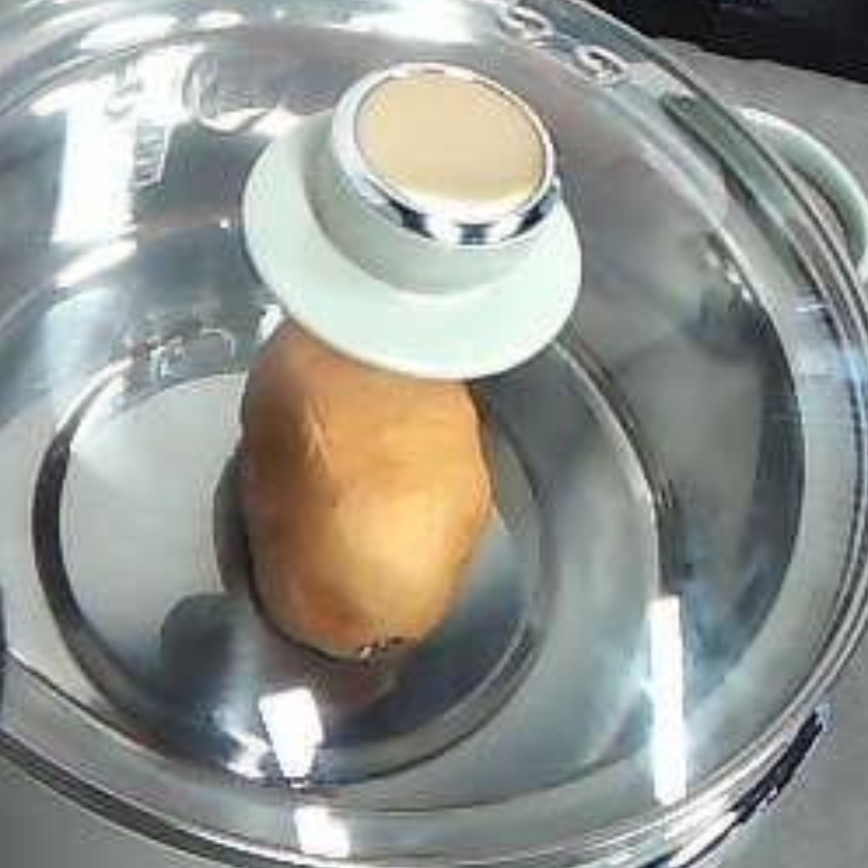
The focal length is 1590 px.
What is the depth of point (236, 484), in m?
0.426
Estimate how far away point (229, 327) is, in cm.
45.3
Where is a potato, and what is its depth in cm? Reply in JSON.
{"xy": [362, 488], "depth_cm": 36.3}
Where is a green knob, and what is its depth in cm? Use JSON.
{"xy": [432, 211], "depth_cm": 29.8}
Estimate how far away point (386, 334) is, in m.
0.307
